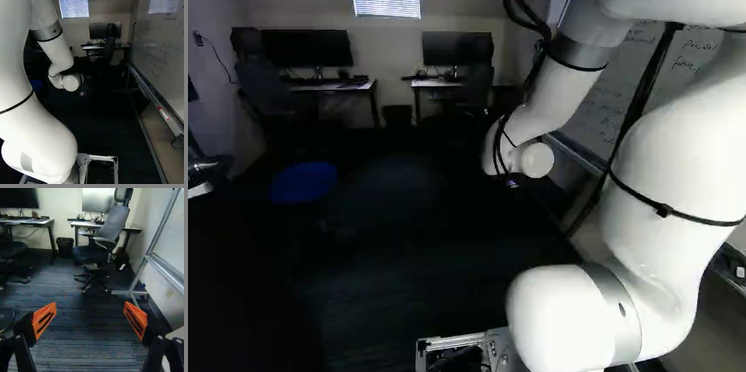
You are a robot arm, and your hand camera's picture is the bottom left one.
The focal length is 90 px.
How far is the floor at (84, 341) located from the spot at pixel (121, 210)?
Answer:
141.2 centimetres
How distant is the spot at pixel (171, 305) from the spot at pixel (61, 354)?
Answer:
122.4 centimetres
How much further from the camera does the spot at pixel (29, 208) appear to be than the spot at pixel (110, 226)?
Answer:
65.9 centimetres
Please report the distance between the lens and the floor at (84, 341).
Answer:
88.3 centimetres
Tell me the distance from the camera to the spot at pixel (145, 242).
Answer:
156.8 centimetres
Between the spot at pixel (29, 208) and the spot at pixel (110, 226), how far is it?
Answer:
176.9 centimetres
